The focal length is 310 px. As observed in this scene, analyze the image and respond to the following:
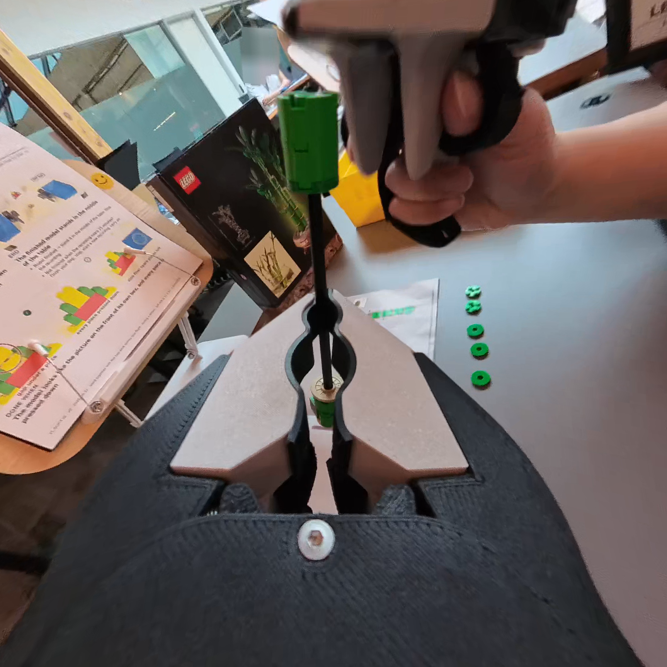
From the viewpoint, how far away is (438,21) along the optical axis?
0.083m

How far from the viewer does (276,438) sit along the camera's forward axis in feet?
0.232

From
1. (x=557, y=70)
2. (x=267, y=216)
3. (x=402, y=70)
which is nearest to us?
(x=402, y=70)

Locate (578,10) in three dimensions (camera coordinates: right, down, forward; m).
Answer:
(0.568, -0.757, 0.716)

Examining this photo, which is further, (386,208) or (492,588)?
(386,208)

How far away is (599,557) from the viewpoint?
0.189 metres

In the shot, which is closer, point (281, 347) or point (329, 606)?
point (329, 606)

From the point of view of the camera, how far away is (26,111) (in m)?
3.165

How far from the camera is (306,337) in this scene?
0.104 metres

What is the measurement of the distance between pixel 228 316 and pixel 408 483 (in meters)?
0.610

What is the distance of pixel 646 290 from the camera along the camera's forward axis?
271 mm

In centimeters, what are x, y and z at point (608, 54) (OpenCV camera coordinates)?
(40.7, -41.7, 46.1)

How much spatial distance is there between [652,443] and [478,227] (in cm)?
18.0

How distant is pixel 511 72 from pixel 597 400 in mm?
231

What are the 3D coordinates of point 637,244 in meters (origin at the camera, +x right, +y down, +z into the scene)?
(0.286, -0.086, 0.301)

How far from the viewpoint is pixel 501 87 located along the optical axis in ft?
0.373

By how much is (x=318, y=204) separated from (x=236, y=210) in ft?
1.218

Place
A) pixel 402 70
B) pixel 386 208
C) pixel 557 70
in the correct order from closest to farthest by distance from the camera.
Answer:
pixel 402 70 → pixel 386 208 → pixel 557 70

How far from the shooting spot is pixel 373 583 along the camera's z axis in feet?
0.154

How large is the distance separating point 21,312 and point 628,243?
0.611m

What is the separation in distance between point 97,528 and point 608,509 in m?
0.265

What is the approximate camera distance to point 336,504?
273mm

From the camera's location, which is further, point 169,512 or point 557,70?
point 557,70
